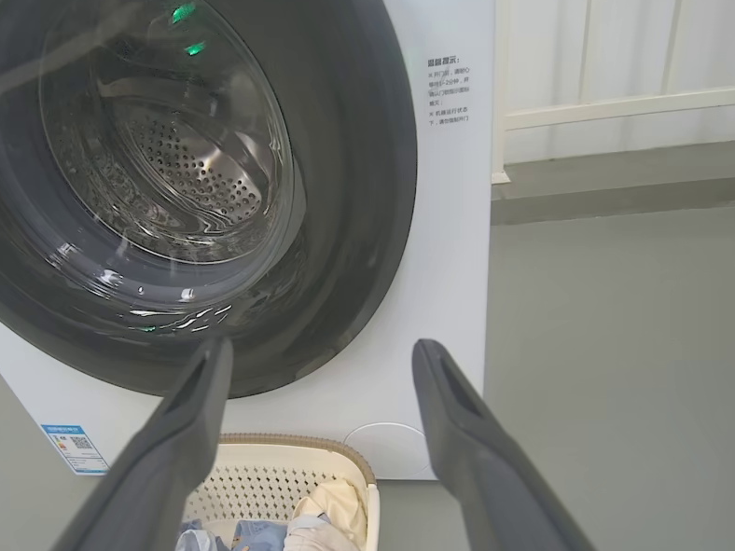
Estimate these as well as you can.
I need to know: is the spot at pixel (609,142) nearer the camera than the spot at pixel (340,310) is? (Y/N)
N
how far is it the spot at pixel (528,137) to the spot at pixel (609,142)
(Unit: centimeters) No need to be exact. Answer in a sentence.
I get 23 cm.
If I'm looking through this camera, how far away is the spot at pixel (528,137)? (Unit: centimeters) No need to be exact. Answer in a sentence.
I'd say 145 cm.
